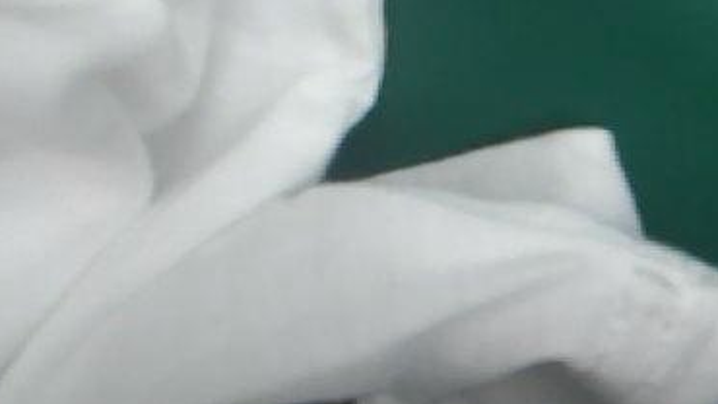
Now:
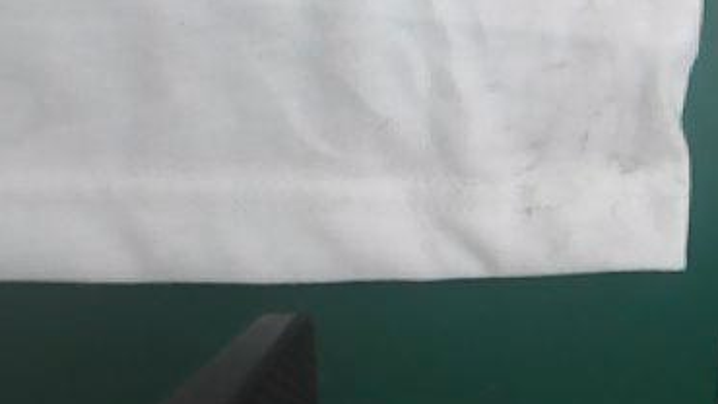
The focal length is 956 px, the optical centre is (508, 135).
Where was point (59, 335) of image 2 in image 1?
out of view
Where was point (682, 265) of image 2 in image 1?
out of view
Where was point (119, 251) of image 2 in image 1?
out of view
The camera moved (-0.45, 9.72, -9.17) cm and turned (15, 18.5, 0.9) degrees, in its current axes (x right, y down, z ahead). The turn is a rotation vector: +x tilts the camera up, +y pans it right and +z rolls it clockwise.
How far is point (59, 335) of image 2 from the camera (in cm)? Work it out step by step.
Match in image 1: out of view, so can't triangulate
Depth: about 18.9 cm
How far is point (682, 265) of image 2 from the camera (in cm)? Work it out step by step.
Match in image 1: out of view, so can't triangulate
Depth: about 22.5 cm
